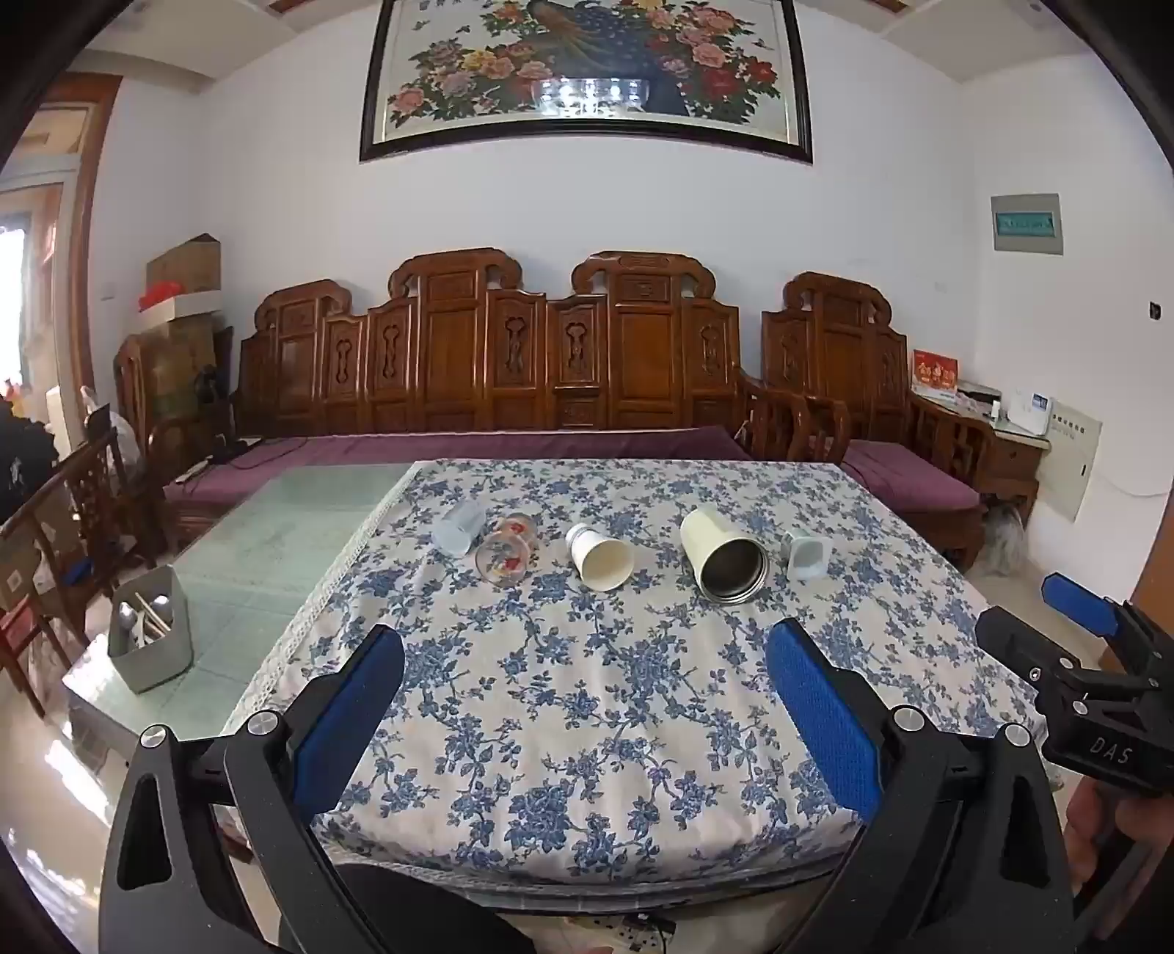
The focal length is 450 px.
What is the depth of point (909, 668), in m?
0.394
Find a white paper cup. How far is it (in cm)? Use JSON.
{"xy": [605, 561], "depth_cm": 55.7}
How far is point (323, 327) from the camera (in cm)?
152.7
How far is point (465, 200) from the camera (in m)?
1.402
